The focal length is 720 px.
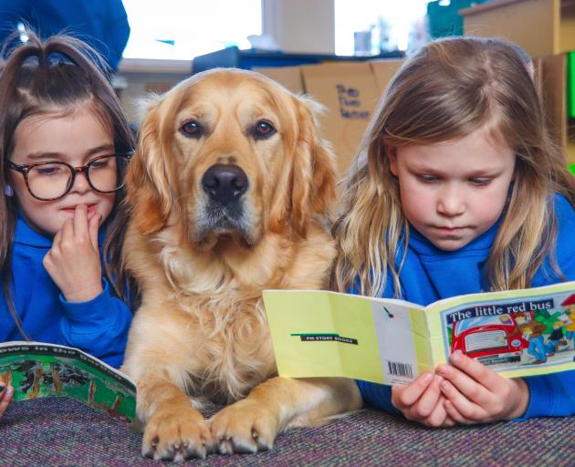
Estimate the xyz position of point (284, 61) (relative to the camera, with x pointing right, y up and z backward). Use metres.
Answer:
(-0.02, 0.95, -4.01)

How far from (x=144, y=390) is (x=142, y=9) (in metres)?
3.69

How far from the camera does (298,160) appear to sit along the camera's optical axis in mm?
1869

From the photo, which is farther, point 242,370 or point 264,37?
point 264,37

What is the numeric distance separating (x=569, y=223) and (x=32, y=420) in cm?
131

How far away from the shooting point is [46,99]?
6.49 ft

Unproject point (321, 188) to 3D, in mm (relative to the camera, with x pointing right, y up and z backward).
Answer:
(89, 118, -1888)

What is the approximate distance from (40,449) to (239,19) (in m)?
4.13

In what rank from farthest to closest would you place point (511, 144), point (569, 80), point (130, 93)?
point (130, 93)
point (569, 80)
point (511, 144)

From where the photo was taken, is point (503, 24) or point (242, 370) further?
point (503, 24)

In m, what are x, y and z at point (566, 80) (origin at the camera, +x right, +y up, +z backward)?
(1.32, 0.72, -3.42)

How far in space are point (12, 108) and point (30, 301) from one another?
0.53m

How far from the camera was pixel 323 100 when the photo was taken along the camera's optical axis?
12.5 feet

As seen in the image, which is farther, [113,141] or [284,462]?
[113,141]

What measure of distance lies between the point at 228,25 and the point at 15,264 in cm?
341

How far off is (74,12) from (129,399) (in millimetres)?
1856

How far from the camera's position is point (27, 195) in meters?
1.95

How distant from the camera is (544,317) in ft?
4.33

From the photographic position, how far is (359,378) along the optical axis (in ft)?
4.79

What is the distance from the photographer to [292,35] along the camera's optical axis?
5.13m

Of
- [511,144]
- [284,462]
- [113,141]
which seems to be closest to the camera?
[284,462]

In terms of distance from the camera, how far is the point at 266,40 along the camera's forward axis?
502 cm

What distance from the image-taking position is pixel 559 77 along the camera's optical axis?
3.39m
